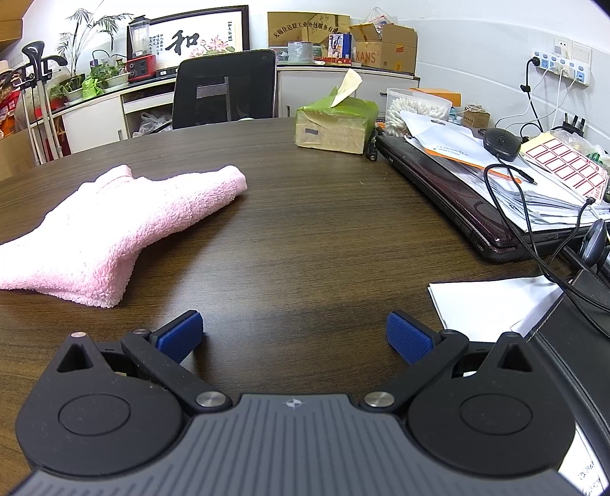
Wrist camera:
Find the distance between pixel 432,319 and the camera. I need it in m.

roughly 0.155 m

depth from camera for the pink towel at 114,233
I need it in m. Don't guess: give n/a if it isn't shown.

roughly 0.165 m

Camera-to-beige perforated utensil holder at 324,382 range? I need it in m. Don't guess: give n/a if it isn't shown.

n/a

